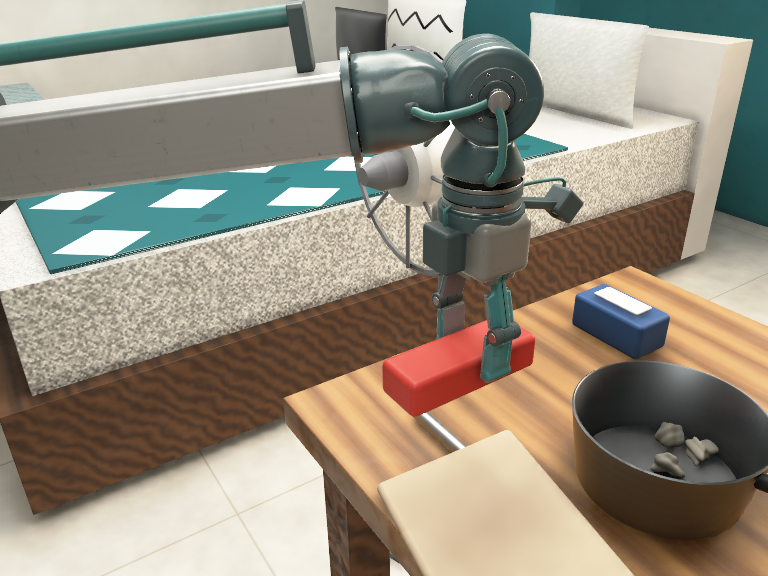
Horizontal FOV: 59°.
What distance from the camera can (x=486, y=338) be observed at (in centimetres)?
56.1

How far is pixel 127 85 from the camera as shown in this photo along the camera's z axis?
3.188 metres

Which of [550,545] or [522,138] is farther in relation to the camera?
[522,138]

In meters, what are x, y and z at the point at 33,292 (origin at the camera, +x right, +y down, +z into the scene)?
(-0.719, 0.009, 1.380)

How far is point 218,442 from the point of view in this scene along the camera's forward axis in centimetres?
180.2

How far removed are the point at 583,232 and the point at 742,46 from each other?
2.867ft

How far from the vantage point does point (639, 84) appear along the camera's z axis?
8.514 feet

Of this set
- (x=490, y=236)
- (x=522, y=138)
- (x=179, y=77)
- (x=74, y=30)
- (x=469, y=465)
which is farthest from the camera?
(x=179, y=77)

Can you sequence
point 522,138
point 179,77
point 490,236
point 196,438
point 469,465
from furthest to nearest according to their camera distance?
point 179,77 > point 522,138 > point 196,438 > point 469,465 > point 490,236

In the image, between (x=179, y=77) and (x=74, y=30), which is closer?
(x=74, y=30)

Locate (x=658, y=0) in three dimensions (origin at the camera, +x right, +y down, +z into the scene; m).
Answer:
(1.297, -1.358, 3.176)

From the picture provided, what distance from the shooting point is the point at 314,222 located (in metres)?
1.690

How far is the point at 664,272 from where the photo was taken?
8.690ft

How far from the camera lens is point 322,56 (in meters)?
3.677

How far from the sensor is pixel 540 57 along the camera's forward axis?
2546 mm

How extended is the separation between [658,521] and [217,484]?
1.290m

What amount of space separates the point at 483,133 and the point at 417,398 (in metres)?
0.217

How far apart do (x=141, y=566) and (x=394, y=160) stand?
1.036 meters

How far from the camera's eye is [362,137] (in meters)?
0.477

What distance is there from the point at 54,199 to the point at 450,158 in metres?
1.573

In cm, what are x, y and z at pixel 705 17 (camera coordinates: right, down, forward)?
(143.9, -121.1, 300.9)

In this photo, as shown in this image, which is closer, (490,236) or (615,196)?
(490,236)

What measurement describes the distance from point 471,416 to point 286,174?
131.7 cm
